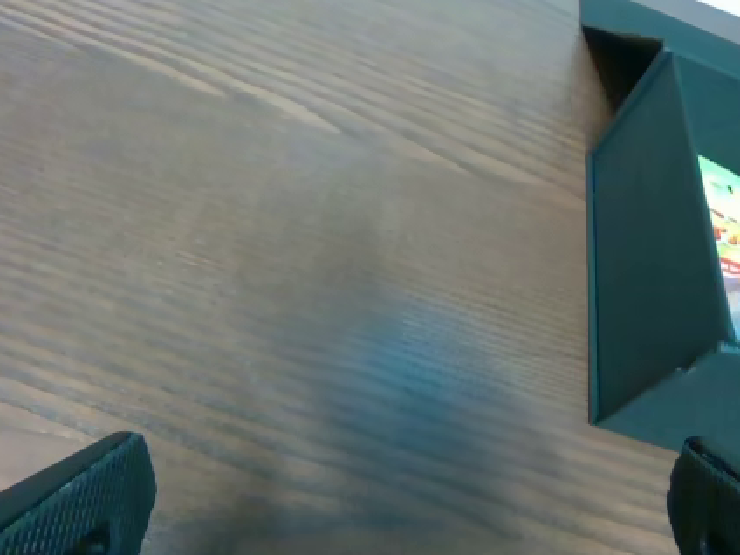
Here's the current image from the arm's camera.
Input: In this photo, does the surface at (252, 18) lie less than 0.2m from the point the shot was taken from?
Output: no
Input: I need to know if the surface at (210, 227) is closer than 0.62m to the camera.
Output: yes
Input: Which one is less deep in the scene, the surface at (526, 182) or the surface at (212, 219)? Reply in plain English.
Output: Pretty sure it's the surface at (212, 219).
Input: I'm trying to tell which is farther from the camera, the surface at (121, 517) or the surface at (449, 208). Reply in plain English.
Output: The surface at (449, 208) is deeper.
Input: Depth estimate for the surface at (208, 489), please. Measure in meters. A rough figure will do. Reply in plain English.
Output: 0.19m from the camera.
